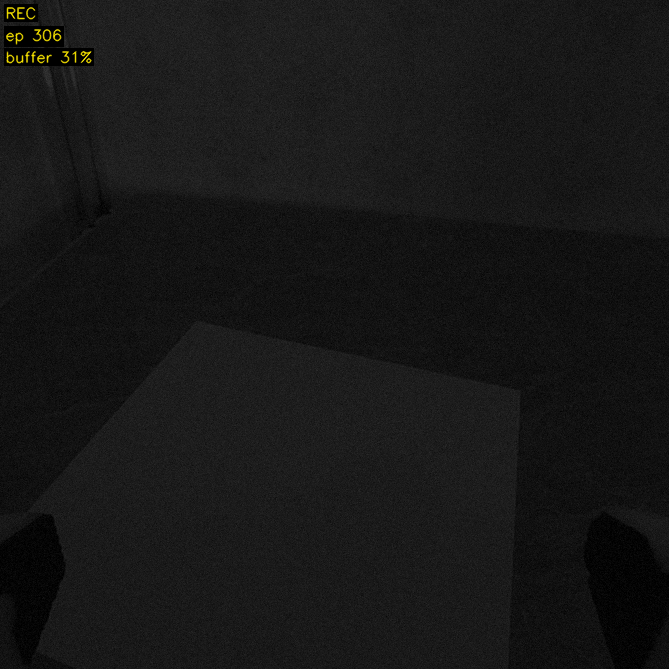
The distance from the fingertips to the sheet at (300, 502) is 0.14 m.
